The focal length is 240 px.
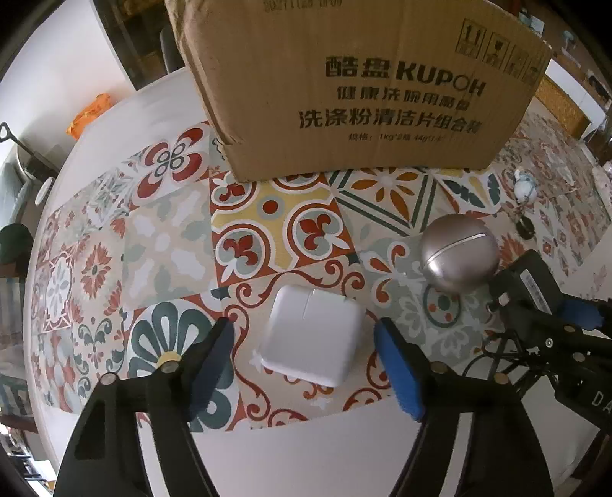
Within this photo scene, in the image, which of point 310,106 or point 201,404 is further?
point 310,106

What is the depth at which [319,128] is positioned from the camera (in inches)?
4.96

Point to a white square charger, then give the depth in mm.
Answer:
(312, 337), 104 mm

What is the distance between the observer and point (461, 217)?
126 mm

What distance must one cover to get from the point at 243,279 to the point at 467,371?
161 mm

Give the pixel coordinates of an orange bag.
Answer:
[88,115]

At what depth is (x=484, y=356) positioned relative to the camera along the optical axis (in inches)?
4.53

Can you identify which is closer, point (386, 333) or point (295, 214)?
point (386, 333)

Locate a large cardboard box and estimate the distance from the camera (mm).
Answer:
(363, 96), 104 mm

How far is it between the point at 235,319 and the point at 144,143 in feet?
0.850

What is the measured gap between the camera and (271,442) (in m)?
0.109

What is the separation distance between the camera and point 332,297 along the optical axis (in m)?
0.110

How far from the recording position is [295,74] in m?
0.089

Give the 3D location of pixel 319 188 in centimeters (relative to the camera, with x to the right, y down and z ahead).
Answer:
(1.2, -5.3, 16.8)

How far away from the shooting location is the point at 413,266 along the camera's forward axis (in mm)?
142

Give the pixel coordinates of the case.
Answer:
(459, 252)

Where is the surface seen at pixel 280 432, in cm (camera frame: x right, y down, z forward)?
(-1.4, 10.2, 11.1)

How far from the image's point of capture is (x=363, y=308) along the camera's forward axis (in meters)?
0.109

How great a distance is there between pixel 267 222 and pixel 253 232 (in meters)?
0.012

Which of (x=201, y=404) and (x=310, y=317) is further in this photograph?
(x=310, y=317)

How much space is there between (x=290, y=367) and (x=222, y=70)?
144 mm
